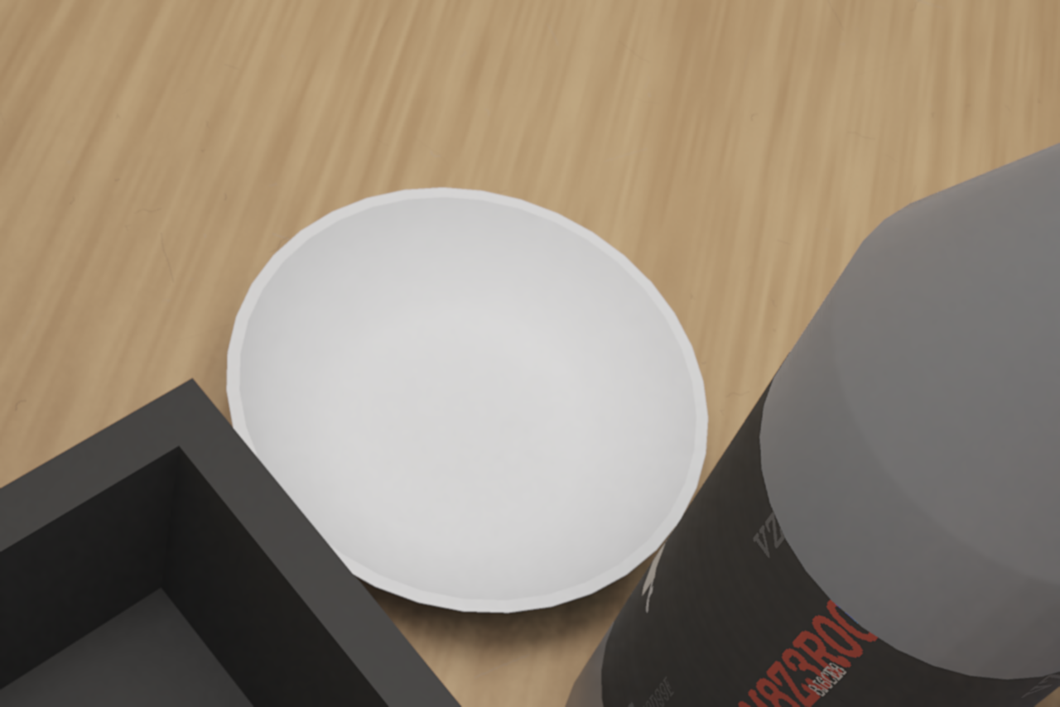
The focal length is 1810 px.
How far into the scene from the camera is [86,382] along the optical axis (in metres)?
0.463

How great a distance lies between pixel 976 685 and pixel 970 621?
23mm

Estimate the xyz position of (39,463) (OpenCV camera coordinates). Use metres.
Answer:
(-0.122, 0.027, 0.449)

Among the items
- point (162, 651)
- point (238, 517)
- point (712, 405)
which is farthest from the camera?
point (712, 405)

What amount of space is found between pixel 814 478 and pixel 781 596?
30 mm

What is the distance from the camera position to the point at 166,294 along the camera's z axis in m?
0.482

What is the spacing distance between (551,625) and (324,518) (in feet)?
0.211

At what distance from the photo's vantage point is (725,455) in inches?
13.62

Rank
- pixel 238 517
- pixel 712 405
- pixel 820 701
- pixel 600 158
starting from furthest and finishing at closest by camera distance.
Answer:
pixel 600 158 > pixel 712 405 > pixel 238 517 > pixel 820 701

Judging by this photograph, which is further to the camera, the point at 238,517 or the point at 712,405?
the point at 712,405

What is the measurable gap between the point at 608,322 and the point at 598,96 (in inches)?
3.74

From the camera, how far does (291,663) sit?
1.277ft

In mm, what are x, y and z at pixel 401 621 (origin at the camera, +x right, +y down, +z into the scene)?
(-32, 66, 448)

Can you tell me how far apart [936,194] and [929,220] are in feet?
0.047

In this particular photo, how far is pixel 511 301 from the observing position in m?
0.495

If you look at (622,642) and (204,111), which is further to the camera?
(204,111)

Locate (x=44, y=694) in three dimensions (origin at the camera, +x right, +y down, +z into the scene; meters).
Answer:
(-0.112, 0.079, 0.416)

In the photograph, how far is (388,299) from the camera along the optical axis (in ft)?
1.598

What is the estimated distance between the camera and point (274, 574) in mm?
370

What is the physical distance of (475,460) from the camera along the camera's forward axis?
1.549ft

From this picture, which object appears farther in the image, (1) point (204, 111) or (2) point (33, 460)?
(1) point (204, 111)

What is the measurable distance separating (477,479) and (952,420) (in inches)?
8.52

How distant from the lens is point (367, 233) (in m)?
0.480
